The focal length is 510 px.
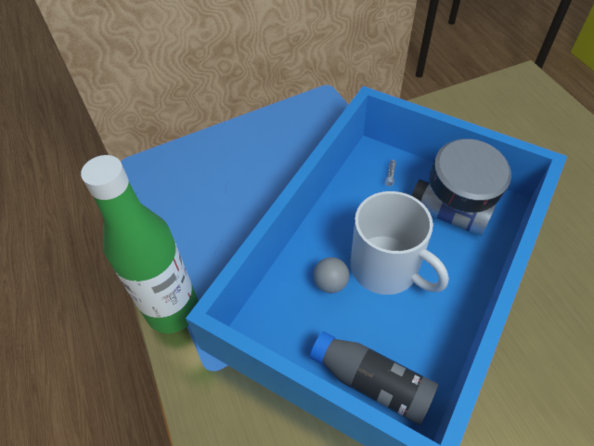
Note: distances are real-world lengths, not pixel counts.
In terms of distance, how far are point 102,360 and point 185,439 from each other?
2.958 feet

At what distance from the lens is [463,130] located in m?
0.615

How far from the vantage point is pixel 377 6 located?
40.63 inches

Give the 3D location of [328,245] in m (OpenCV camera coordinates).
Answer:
(0.037, 0.027, 0.605)

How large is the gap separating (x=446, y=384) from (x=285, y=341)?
0.553ft

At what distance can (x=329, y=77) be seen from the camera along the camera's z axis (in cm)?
112.4

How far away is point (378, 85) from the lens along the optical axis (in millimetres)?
1208

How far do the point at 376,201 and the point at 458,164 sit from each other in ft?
0.344

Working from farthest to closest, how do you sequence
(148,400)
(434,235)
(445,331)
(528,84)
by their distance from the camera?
(148,400), (528,84), (434,235), (445,331)

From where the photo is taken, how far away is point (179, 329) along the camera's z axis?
1.793ft

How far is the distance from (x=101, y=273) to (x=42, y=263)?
185 millimetres

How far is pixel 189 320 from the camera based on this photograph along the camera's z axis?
0.474 meters

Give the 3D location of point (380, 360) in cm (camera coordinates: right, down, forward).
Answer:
(8.0, 13.0, 48.0)

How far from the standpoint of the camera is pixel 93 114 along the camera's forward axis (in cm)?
95.5

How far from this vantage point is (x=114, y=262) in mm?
436

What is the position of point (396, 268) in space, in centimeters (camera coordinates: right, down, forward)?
(10.2, 4.6, 51.7)

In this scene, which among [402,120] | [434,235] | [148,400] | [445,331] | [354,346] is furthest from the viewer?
[148,400]

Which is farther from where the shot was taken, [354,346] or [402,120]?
[402,120]

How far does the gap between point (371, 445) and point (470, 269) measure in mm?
231

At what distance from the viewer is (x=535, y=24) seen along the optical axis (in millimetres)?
2075

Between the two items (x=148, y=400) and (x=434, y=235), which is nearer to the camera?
(x=434, y=235)

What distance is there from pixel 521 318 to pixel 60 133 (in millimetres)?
1683
